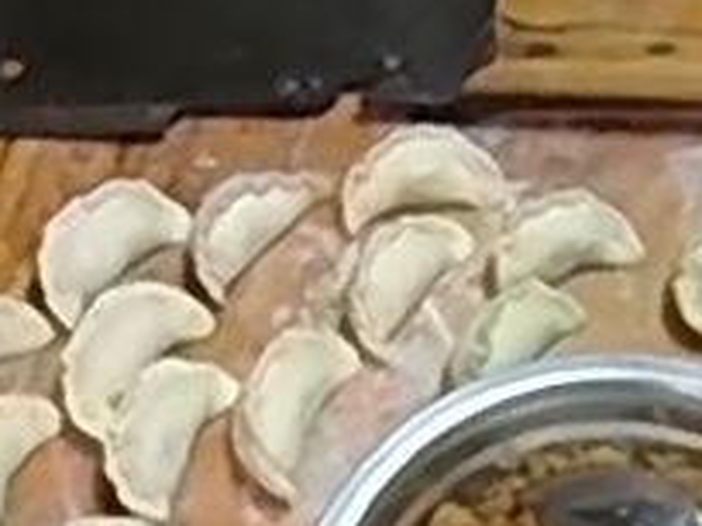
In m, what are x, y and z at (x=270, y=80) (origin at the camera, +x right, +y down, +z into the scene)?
(-0.028, -0.063, 0.694)

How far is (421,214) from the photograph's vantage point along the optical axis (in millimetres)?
661

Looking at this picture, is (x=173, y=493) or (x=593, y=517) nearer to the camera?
(x=593, y=517)

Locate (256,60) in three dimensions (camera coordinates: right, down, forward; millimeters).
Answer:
(-33, -71, 697)

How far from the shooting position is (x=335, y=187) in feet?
2.200

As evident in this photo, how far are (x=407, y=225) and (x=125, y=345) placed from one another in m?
0.101

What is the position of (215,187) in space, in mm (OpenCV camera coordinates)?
(-45, -25, 669)

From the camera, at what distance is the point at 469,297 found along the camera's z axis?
2.150ft

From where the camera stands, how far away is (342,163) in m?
0.684

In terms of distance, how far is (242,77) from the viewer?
0.696m

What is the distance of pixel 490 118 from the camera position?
0.685m

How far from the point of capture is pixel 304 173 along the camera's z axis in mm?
674

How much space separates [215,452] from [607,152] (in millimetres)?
170

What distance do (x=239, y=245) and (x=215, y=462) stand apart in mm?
72

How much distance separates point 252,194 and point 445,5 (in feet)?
0.348

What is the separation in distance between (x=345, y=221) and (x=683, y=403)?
0.482 ft

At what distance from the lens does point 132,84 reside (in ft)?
2.300

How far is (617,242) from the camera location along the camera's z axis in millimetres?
653

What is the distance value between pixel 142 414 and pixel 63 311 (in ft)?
0.181
